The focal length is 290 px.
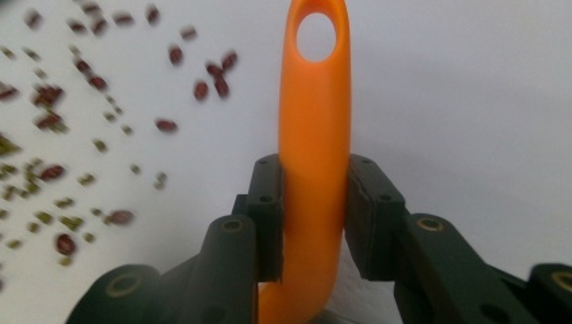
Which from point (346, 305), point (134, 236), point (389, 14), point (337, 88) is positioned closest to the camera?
point (337, 88)

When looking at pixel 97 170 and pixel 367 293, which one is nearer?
pixel 367 293

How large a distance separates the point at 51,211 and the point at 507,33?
289 mm

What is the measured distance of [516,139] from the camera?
0.15 meters

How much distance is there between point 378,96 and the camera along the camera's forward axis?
0.17m

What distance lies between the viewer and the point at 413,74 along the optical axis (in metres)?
0.17

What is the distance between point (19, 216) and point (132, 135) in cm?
7.7

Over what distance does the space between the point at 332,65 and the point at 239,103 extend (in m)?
0.11

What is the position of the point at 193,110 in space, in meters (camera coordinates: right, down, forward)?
(-0.058, -0.032, 0.185)

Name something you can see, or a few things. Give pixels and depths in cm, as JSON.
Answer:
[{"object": "orange brush handle", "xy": [315, 135], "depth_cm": 7.6}, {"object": "beans", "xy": [51, 173], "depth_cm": 17.7}]

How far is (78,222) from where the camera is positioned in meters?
0.16

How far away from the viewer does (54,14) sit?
9.97 inches

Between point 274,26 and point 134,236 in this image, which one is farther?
point 274,26

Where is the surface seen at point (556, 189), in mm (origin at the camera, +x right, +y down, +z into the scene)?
(125, 13, 134)

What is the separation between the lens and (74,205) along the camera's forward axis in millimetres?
166

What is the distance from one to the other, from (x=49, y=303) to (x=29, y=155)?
9.8 centimetres

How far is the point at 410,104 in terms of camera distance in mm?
164

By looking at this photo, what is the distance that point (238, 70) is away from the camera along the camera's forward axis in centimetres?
19.4
